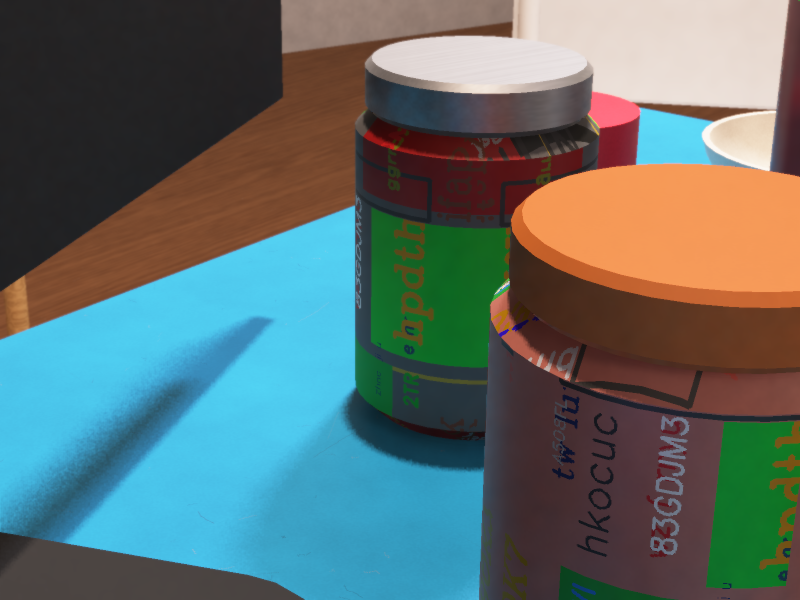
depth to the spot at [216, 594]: 0.34 metres
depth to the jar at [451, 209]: 0.40 metres
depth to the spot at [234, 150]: 3.47 metres
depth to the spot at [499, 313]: 0.28 metres
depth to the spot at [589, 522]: 0.26 metres
